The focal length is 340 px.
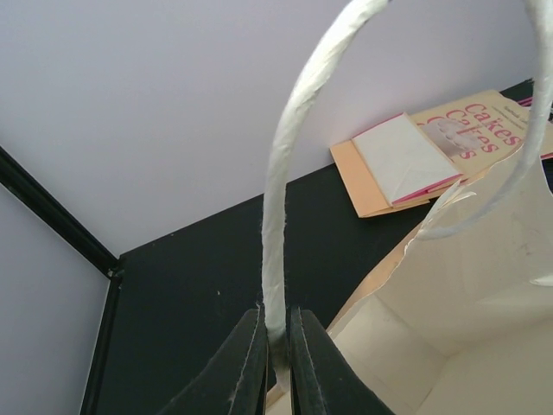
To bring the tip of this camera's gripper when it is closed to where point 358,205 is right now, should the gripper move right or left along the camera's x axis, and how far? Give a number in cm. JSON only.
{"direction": "right", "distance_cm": 12.3}

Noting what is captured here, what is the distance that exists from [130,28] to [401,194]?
0.46 metres

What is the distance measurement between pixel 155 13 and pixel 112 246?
1.468 ft

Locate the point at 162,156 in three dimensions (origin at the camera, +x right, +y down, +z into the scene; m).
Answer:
(-0.205, -0.095, 0.597)

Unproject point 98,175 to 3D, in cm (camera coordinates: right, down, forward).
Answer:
(-31.7, -6.2, 59.5)

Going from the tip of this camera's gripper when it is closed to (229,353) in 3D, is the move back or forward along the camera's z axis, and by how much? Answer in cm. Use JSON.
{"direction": "back", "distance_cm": 2.9}

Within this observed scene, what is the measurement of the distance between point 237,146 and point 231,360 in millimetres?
573

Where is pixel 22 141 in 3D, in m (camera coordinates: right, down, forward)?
(-0.409, -0.110, 0.536)

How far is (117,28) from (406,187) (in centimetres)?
47.5

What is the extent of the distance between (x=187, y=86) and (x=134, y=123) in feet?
0.35

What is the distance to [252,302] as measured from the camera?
19.11 inches

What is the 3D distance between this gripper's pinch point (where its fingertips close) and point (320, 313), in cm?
35.8

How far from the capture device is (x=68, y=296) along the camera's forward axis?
1.926ft

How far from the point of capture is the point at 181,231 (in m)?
0.68

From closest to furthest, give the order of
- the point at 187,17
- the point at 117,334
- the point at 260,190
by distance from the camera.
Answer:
the point at 187,17 < the point at 117,334 < the point at 260,190

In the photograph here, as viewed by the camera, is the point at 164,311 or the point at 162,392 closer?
the point at 162,392

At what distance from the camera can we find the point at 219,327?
18.68 inches

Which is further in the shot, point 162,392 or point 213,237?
point 213,237

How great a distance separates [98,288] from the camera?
0.67 metres

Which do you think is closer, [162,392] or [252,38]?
[162,392]

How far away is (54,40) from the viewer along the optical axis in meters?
0.47

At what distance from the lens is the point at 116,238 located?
0.68 metres

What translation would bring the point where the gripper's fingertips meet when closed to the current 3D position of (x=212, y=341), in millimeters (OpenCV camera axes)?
(-90, 147, 365)

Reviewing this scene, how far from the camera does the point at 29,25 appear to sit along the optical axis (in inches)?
17.77

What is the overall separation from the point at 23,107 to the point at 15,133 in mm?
49

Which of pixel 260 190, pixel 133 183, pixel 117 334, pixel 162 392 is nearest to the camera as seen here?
pixel 162 392

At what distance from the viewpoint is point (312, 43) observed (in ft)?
1.76
